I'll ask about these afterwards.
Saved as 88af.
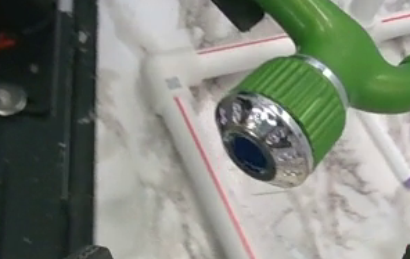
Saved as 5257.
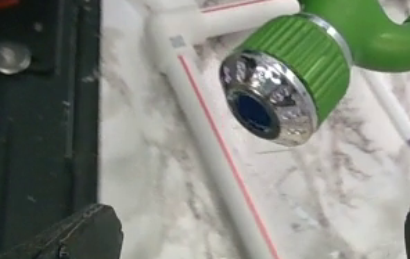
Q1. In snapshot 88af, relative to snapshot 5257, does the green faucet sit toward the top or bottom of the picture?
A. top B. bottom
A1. B. bottom

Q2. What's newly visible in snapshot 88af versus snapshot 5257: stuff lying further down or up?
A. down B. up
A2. B. up

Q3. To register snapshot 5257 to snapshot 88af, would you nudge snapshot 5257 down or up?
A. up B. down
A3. B. down

